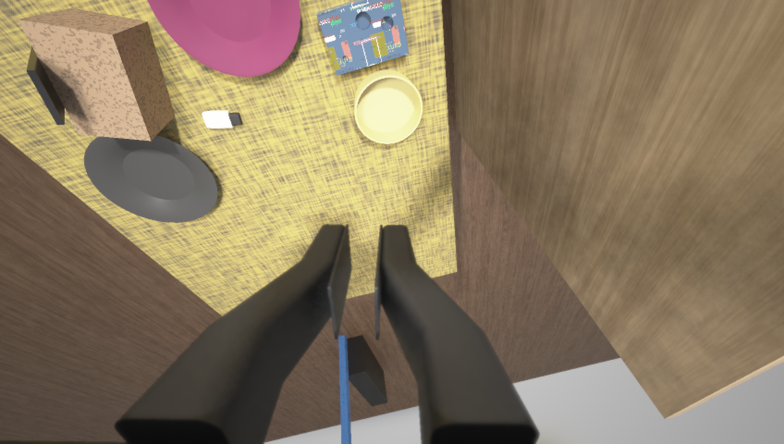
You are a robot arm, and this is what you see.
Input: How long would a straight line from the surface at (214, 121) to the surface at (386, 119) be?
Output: 22.6 centimeters
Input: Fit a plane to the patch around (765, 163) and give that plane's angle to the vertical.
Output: 0°
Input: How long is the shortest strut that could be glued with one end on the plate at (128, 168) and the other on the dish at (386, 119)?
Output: 21.8 centimeters
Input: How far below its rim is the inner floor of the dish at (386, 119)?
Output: 2.7 centimeters
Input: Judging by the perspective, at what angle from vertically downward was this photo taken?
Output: 43°
